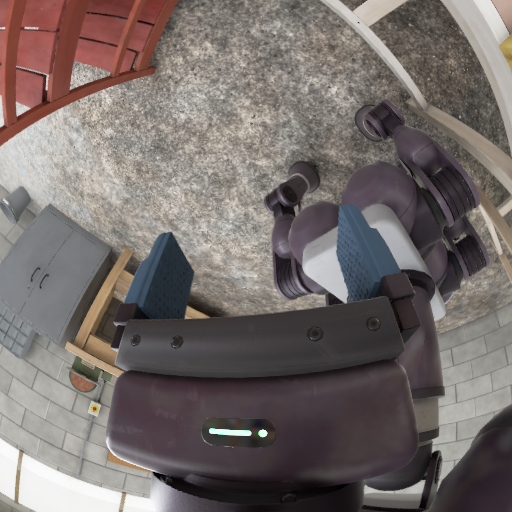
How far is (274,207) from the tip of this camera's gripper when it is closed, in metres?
0.515

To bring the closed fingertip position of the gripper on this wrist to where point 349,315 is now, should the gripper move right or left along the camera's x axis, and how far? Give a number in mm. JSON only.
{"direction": "right", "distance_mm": 27}

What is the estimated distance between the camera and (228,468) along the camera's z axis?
0.120ft

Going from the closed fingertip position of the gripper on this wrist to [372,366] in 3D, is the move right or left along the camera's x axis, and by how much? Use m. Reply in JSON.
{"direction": "right", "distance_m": 0.031}

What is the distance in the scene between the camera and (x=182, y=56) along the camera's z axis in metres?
0.547

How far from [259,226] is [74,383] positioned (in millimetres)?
1651

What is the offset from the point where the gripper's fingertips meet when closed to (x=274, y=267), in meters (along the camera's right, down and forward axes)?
(0.047, 0.038, 0.450)

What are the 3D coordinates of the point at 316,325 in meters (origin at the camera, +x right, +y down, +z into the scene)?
(0.018, 0.020, 0.061)

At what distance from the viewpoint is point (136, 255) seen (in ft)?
5.183

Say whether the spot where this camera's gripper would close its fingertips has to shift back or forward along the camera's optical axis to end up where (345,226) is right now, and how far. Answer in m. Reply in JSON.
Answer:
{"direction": "back", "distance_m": 0.025}

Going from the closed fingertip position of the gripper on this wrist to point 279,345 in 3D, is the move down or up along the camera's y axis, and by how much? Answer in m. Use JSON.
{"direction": "down", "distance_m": 0.033}

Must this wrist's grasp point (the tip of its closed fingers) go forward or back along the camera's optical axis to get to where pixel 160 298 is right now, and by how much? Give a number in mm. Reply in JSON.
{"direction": "back", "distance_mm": 28}

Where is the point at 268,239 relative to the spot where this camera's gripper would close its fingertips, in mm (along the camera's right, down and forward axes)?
(66, -80, 1065)

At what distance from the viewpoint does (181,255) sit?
13.3 cm

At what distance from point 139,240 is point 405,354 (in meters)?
1.581

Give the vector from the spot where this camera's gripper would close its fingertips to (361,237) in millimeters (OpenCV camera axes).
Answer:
(46, 0, -39)

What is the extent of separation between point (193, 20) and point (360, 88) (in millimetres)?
623

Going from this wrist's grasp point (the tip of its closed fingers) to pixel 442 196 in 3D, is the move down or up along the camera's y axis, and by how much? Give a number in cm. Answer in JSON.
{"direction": "up", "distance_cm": 9.4}

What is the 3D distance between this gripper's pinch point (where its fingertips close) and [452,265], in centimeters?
51.3

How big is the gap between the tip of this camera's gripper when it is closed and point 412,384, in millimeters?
304
